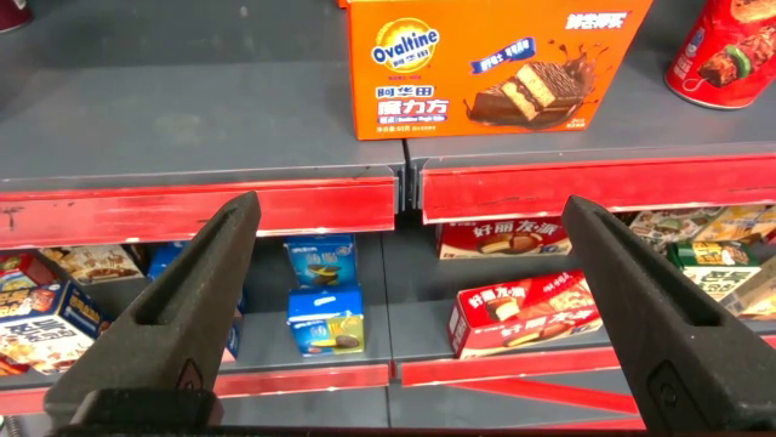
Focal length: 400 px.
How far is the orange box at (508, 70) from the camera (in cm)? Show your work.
True span ≈ 17.5 cm
Opposite edges: (351, 70), (616, 70)
Apparent span = 616 - 351 = 265 px
Depth = focal length * true span / apparent span = 400 * 17.5 / 265 = 26.4 cm
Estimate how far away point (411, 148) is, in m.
0.305
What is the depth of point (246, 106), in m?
0.326
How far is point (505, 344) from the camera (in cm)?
54.5
